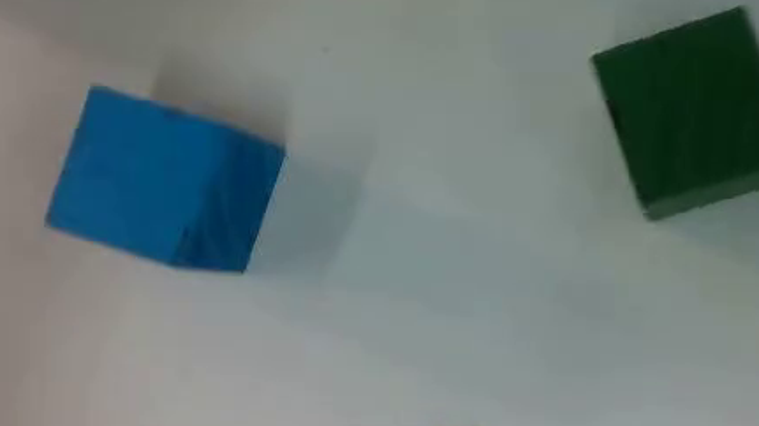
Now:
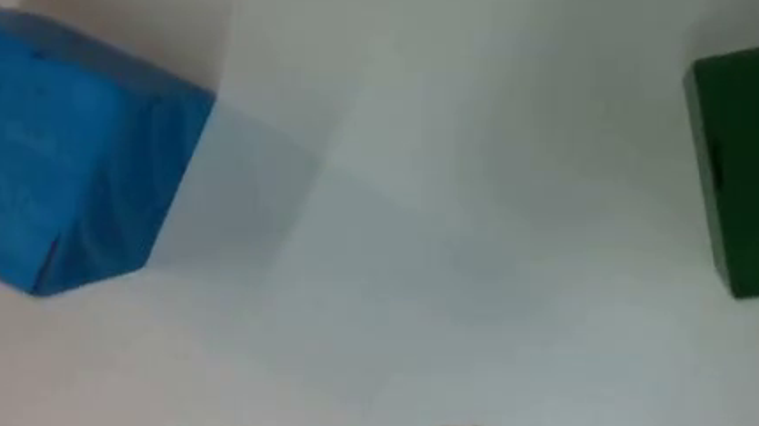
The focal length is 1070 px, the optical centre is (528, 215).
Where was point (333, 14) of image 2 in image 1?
[361, 84]
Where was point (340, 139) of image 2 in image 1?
[373, 168]
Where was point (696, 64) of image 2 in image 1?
[594, 57]
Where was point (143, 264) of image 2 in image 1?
[245, 268]
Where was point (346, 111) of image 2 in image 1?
[375, 148]
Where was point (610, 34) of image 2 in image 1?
[551, 70]
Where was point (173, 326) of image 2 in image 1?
[266, 317]
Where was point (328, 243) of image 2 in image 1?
[370, 242]
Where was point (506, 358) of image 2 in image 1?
[504, 307]
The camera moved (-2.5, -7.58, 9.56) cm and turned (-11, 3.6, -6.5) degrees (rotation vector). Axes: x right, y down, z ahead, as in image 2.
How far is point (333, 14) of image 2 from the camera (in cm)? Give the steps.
Same point in image 1: (361, 84)
Lens distortion: small
Corrected for the turn = (361, 84) rotated by (11, -3.6, 6.5) degrees = (311, -158)
Disparity in y = -158 - 14 = -172 px
Pixels from centre = -158 - 215 = -373 px
Depth = (focal length * move down - pixels from centre * move ahead) / disparity = (1070 * (-7.58) - (-373) * 9.56) / (-172) = (-8110.6 - (-3565.88)) / (-172) = -4544.72 / (-172) = 26.4 cm
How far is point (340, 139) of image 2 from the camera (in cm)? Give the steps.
Same point in image 1: (373, 168)
Lens distortion: small
Corrected for the turn = (373, 168) rotated by (11, -3.6, 6.5) degrees = (317, -66)
Disparity in y = -66 - 139 = -205 px
Pixels from centre = -66 - 215 = -281 px
Depth = (focal length * move down - pixels from centre * move ahead) / disparity = (1070 * (-7.58) - (-281) * 9.56) / (-205) = (-8110.6 - (-2686.36)) / (-205) = -5424.24 / (-205) = 26.5 cm
